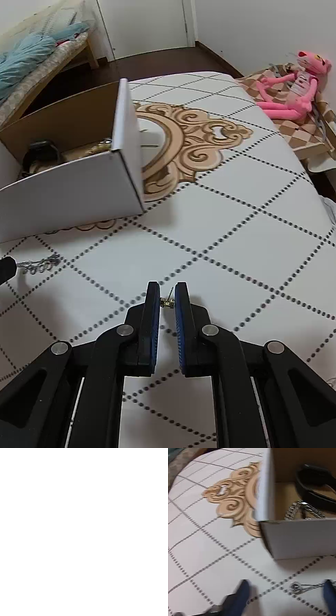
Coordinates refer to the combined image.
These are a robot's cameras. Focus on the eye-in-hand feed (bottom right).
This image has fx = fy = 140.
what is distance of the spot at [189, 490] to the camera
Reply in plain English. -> The spot at [189, 490] has a depth from the camera of 23.8 cm.
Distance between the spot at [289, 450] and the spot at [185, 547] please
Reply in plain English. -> The spot at [185, 547] lies at a distance from the spot at [289, 450] of about 17.8 cm.
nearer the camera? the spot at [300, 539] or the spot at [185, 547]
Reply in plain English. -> Measured from the camera, the closer of the spot at [300, 539] and the spot at [185, 547] is the spot at [300, 539].
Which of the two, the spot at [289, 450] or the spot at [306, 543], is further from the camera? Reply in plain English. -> From the camera's viewpoint, the farther of the spot at [289, 450] and the spot at [306, 543] is the spot at [289, 450].
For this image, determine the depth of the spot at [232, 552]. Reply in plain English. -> In camera coordinates, the spot at [232, 552] has a depth of 15.1 cm.
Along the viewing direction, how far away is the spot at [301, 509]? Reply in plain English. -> The distance between the camera and the spot at [301, 509] comes out to 15.2 cm.
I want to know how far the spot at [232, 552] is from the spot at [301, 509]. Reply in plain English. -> The Euclidean distance from the spot at [232, 552] to the spot at [301, 509] measures 9.2 cm.
